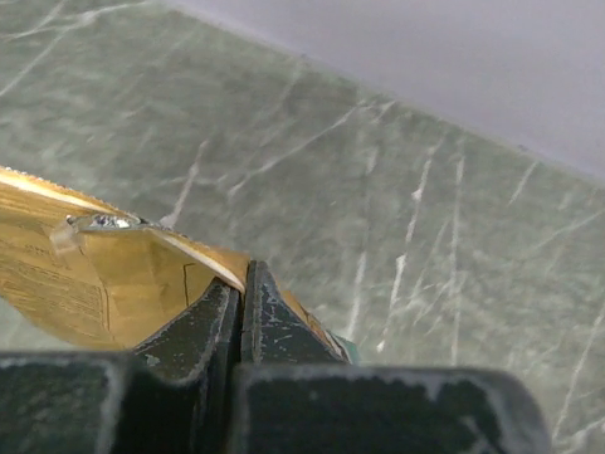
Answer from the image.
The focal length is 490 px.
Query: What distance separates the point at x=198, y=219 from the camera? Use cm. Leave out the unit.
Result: 44.8
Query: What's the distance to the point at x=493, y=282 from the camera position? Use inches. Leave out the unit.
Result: 20.5
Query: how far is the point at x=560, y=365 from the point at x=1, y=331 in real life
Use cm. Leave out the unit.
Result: 53.2
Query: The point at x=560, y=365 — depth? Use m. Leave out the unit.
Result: 0.525
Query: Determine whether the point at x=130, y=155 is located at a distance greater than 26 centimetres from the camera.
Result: yes
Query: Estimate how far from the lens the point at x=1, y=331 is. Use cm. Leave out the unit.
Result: 38.9
